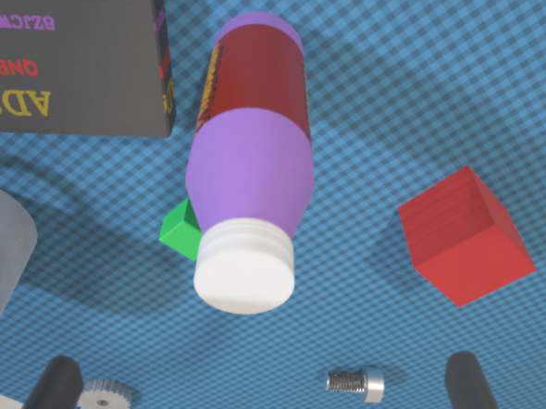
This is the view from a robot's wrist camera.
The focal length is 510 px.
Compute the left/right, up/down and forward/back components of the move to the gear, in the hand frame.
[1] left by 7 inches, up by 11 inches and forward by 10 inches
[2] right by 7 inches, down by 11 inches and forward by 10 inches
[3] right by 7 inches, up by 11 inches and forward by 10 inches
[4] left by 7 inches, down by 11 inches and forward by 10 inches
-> 4
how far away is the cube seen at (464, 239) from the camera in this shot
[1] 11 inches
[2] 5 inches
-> 1
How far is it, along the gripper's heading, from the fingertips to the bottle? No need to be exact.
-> 2 inches
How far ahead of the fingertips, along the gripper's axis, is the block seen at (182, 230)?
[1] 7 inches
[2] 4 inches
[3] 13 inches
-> 1
